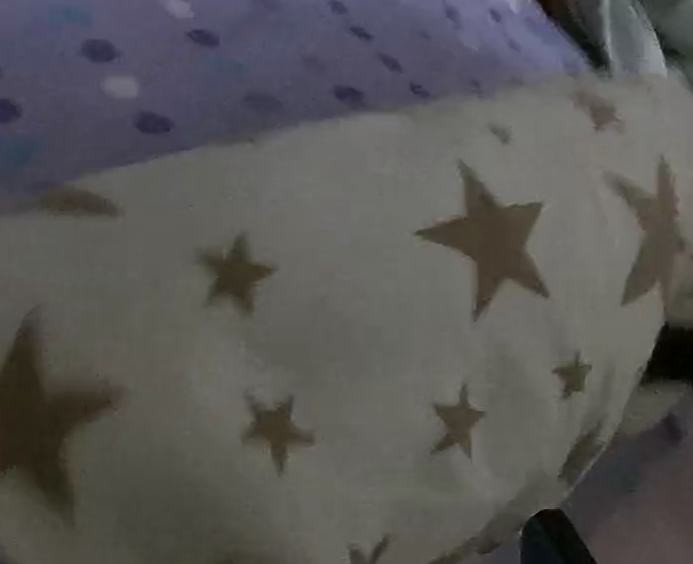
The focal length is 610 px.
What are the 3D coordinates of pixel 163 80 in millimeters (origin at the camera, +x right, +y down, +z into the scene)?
(-60, -68, 189)

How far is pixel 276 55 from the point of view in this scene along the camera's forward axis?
22.4 centimetres

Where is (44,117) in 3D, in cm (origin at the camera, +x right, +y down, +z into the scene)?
(-8.7, -5.0, 15.8)

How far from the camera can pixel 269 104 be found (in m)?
0.205

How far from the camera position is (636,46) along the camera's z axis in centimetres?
38.6

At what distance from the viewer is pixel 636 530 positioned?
193mm

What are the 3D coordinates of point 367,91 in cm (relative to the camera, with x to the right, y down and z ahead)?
(0.8, -7.6, 23.6)

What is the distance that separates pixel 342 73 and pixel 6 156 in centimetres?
13.5

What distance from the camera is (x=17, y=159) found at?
147 millimetres

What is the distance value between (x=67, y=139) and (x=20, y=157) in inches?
0.60

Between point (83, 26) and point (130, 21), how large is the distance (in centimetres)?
1.9

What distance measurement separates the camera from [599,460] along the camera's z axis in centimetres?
20.0

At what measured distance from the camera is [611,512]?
0.626 ft

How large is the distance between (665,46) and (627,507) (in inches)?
14.97

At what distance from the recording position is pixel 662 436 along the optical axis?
226mm

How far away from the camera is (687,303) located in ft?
0.502
